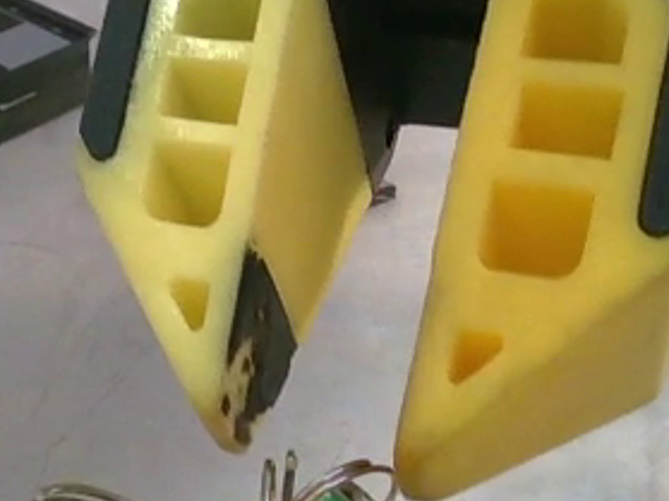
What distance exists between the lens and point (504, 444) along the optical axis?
104 mm

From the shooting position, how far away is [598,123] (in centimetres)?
10.3

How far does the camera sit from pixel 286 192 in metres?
0.119

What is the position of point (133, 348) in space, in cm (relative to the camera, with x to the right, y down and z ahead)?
(-8.2, 4.0, 38.2)

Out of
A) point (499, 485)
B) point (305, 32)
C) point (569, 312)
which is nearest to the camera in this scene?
point (569, 312)

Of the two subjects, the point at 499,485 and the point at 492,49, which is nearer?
the point at 492,49

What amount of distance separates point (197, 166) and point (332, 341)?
28.4 centimetres

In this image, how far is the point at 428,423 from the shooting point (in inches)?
3.88

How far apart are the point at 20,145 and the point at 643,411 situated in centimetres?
33.3

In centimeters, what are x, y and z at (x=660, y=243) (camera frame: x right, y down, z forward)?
(3.2, -0.1, 9.6)

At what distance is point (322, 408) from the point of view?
14.34 inches

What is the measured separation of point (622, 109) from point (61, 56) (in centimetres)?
44.7

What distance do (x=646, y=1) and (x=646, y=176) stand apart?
0.019m

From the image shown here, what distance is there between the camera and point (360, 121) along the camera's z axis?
5.78 inches

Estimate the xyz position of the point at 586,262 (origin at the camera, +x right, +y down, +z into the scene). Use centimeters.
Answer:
(2.5, 0.1, 9.7)

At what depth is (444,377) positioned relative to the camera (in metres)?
0.099

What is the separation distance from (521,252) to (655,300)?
0.051 feet

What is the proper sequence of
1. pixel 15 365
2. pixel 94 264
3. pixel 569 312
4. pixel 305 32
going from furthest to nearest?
pixel 94 264 → pixel 15 365 → pixel 305 32 → pixel 569 312

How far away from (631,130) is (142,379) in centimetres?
29.7

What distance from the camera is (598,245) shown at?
0.097 m

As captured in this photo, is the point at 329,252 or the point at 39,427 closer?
the point at 329,252

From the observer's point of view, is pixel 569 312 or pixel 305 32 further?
pixel 305 32

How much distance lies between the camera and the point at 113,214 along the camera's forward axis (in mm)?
113
